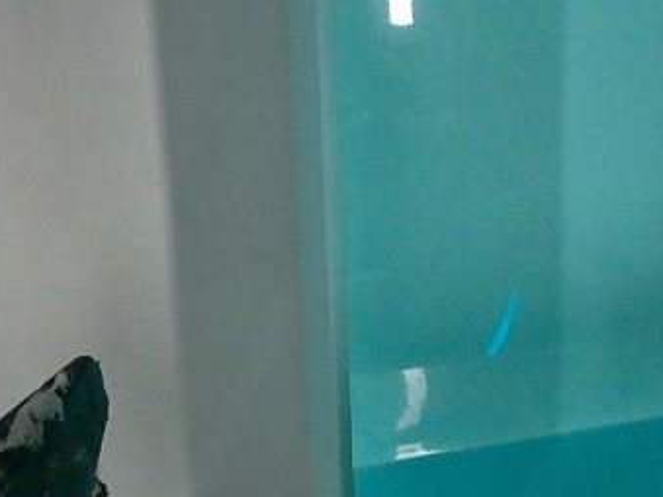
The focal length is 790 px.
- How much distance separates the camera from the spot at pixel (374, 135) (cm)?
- about 26.5 cm
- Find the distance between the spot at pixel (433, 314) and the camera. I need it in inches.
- about 11.1 in
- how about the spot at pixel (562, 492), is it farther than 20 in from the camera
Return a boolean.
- false
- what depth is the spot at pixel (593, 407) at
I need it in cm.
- about 30.7 cm
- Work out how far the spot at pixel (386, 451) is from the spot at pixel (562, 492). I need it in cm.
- about 6.3 cm
